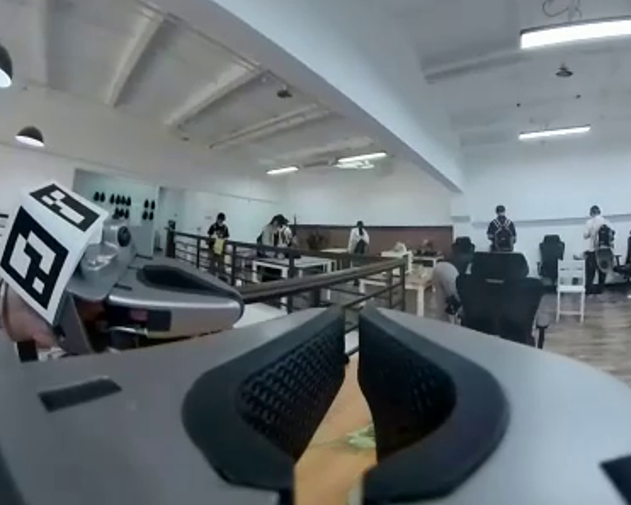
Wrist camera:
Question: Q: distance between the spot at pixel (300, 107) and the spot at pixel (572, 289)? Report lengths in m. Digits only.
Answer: 5.31

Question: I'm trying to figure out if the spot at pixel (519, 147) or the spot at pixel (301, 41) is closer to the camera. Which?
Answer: spot at pixel (301, 41)

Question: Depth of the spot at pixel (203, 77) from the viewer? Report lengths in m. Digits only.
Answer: 3.65

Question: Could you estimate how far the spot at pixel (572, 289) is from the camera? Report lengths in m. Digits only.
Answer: 2.56

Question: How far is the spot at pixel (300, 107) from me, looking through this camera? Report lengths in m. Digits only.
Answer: 4.24

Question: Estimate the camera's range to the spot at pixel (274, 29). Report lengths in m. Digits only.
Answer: 0.98

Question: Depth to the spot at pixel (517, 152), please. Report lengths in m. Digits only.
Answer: 3.97

